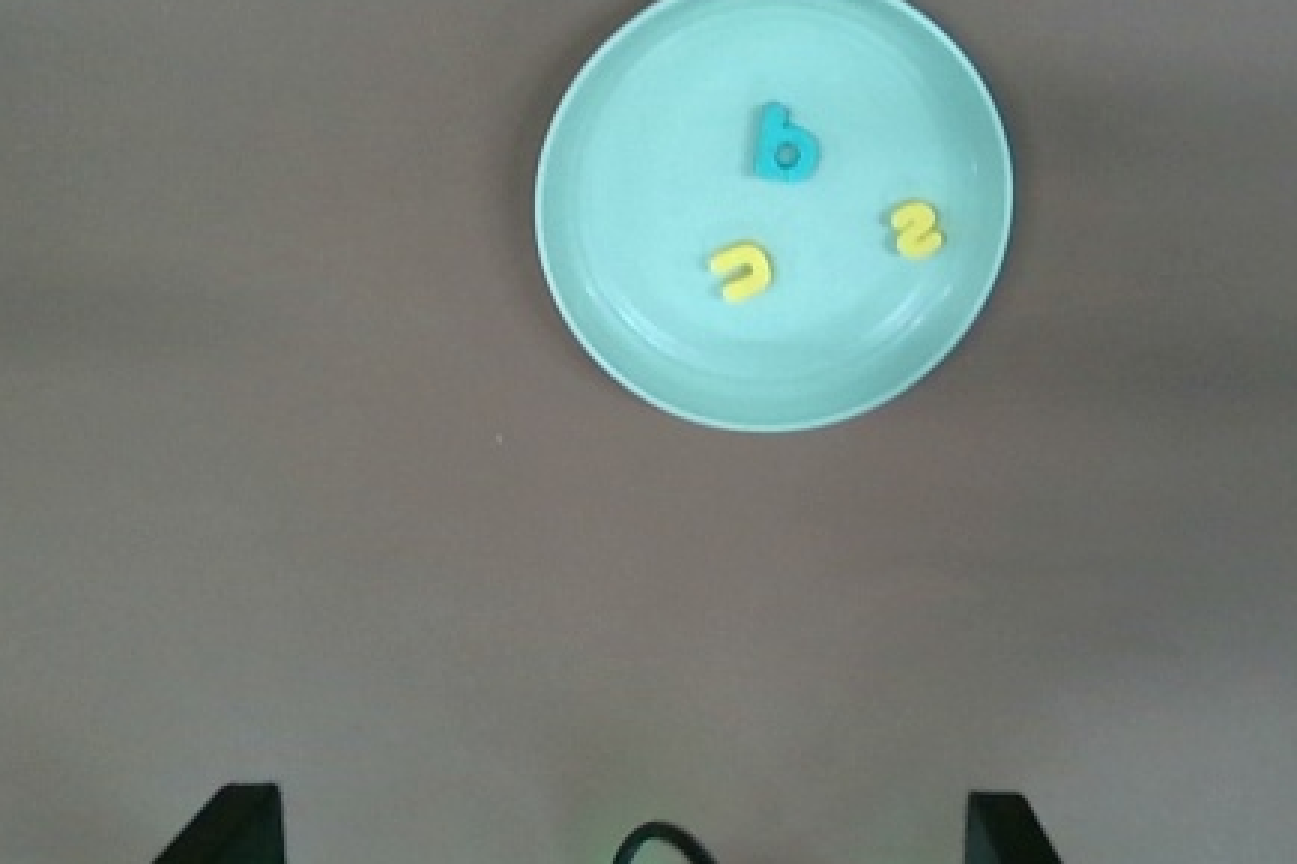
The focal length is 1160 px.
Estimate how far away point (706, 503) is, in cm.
57.3
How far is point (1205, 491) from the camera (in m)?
0.576
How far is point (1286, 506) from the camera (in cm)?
58.1
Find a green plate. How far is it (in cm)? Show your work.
Pixel: (647, 318)
Opposite edges: (536, 201), (1014, 201)
Apparent size = 1014 - 536 = 478 px
Physical size ≈ 19.8 cm
Depth = focal length × physical size / apparent size = 1160 × 19.8 / 478 = 48.1 cm
